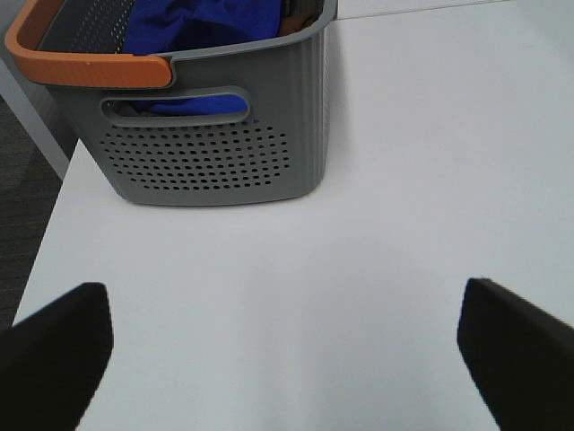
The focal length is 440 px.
### How far does the spot at [87, 81] lie from the point of view of this shot?
[1] 33.0 cm [2] 16.6 cm [3] 130.0 cm [4] 65.5 cm
[1]

### What's the z-distance of the orange handle at [89, 66] from the camera?
[1] 32.0 cm [2] 20.0 cm
[1]

### How far off is the spot at [336, 48] from whoever took this picture?
[1] 94.0 cm [2] 63.7 cm
[2]

### From the camera, how far is the spot at [208, 208]?
[1] 27.3 cm [2] 46.7 cm
[2]

### Camera-wise, the spot at [418, 245] or the spot at [230, 364], which is closer?
[1] the spot at [230, 364] [2] the spot at [418, 245]
[1]

